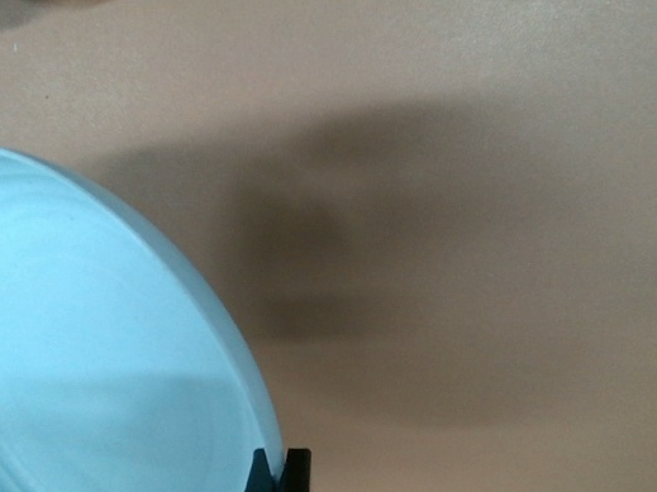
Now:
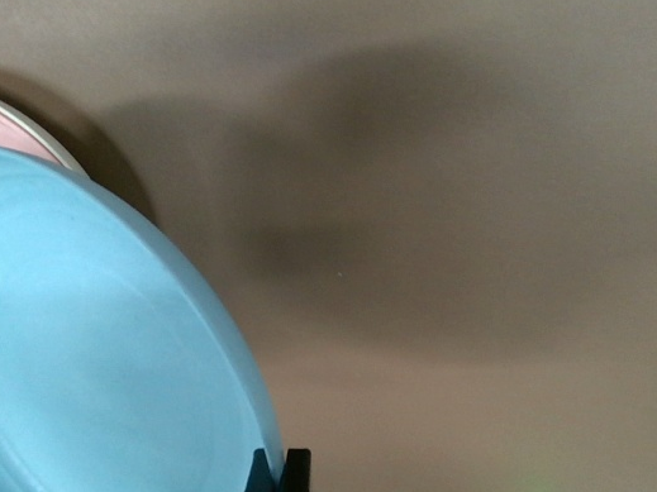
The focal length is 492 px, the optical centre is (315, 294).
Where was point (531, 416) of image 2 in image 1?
out of view
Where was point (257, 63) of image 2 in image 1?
hidden
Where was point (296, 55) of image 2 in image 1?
hidden
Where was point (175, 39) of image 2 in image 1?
out of view
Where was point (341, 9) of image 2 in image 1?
hidden
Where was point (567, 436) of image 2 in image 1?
out of view
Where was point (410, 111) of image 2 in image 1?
hidden
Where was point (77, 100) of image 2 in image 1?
out of view
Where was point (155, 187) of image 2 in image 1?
out of view
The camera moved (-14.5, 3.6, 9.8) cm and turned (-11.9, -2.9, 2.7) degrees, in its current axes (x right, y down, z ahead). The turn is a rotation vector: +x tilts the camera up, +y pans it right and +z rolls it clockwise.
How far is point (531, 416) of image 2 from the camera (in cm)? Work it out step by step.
Match in image 1: out of view, so can't triangulate
Estimated depth ≈ 35.4 cm
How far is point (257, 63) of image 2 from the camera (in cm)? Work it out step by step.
Match in image 1: hidden, so can't triangulate
Estimated depth ≈ 25.5 cm
